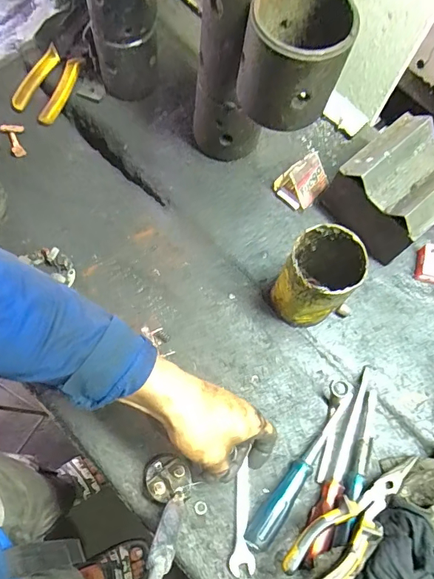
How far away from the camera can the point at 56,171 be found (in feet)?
1.92

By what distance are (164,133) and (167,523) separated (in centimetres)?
49.5

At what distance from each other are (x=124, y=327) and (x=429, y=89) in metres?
0.97

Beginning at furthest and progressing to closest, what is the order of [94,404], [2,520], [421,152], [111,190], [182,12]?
1. [182,12]
2. [111,190]
3. [421,152]
4. [2,520]
5. [94,404]

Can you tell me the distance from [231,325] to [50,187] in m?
0.31

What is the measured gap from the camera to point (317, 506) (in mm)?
435

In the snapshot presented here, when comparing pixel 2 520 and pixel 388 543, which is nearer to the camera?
pixel 388 543

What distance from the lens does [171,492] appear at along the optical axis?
418 mm

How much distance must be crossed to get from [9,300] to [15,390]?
1.06 metres

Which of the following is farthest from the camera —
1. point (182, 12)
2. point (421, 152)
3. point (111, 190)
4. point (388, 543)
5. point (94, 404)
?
point (182, 12)

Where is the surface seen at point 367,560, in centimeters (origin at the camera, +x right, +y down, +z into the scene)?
(15.1, 27.2, 39.3)

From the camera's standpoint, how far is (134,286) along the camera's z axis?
1.762ft

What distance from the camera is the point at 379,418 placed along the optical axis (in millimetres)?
489

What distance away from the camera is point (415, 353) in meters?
0.52

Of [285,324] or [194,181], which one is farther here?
[194,181]

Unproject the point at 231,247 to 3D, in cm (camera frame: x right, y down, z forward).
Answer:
(1.6, -5.0, 55.7)

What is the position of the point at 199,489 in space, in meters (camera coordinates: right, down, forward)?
(-0.020, 0.224, 0.441)

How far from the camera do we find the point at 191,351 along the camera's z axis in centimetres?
50.0

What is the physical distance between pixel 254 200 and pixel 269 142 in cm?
9.1

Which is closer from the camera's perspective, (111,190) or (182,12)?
(111,190)

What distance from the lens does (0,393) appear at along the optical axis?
1.20m

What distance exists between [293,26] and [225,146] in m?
0.16

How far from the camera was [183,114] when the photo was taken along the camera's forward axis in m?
0.62
